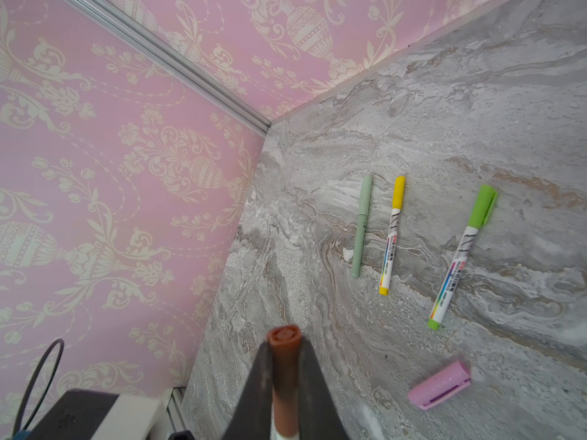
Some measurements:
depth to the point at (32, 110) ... 458 millimeters
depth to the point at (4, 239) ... 441 millimeters
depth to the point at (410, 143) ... 341 millimeters
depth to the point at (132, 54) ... 558 millimeters
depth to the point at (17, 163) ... 447 millimeters
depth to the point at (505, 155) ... 254 millimeters
